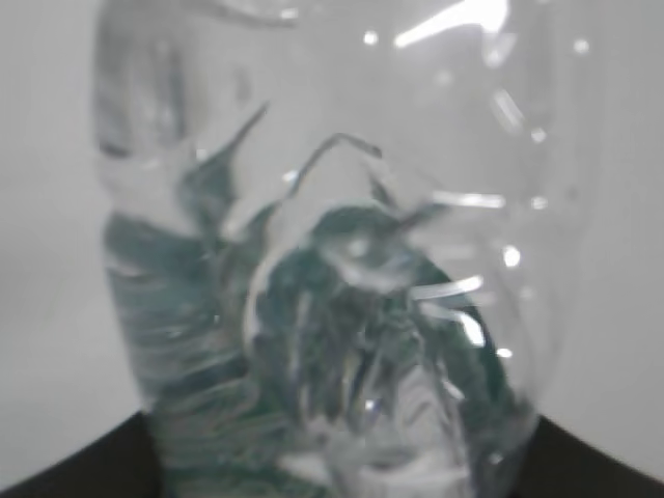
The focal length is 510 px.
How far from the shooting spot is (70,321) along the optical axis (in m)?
0.246

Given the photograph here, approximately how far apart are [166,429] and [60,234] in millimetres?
218

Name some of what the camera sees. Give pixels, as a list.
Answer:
- bottle (332, 259)

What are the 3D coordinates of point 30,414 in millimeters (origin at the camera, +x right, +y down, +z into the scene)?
(-126, 76, 213)

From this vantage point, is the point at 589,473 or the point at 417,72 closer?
the point at 589,473

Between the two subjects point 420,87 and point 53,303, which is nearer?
point 53,303

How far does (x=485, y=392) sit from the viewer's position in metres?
0.085

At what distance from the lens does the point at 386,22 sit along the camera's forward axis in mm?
361

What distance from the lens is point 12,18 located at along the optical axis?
28.1 centimetres

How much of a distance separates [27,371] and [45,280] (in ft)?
0.144

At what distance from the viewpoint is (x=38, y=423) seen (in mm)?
215

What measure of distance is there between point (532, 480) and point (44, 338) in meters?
0.230

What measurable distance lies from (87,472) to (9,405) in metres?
0.179

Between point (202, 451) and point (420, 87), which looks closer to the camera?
point (202, 451)

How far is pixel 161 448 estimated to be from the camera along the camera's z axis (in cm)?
6.9

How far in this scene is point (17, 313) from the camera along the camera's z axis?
0.223m

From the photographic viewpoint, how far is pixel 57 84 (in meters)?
0.294

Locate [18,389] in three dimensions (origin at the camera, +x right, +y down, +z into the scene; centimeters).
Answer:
(-13.0, 6.6, 21.1)
